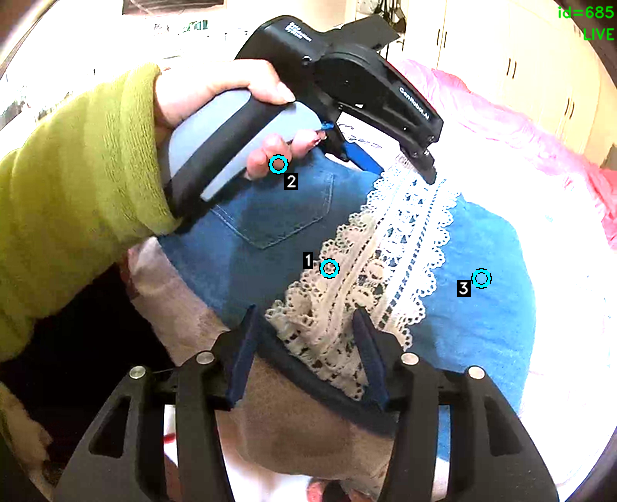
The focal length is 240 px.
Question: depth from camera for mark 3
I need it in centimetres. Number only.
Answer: 13.7

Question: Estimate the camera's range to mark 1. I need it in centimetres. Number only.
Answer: 14.0

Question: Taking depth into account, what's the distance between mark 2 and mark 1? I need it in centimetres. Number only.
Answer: 6.7

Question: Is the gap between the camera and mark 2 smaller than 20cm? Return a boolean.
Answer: True

